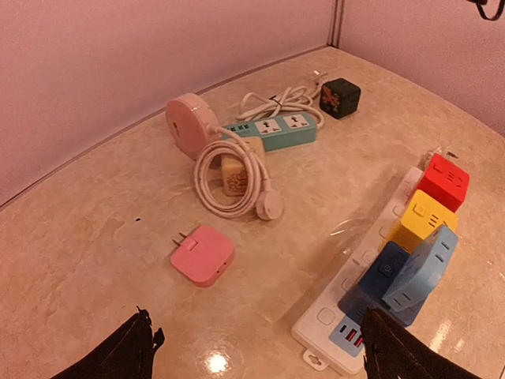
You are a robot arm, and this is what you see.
Prompt: Suppose a haze effect is added that grows stronger toward the top of the picture; which of the plug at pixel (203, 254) or the teal power strip looks hazier?
Response: The teal power strip.

Prompt: After swapping the positions of the teal power strip and the plug in an editor, which side of the teal power strip is the plug on, right or left?
Response: Right.

Prompt: If you traced a finger across the picture starting from its left side, would it hit the teal power strip after the plug?
Response: Yes.

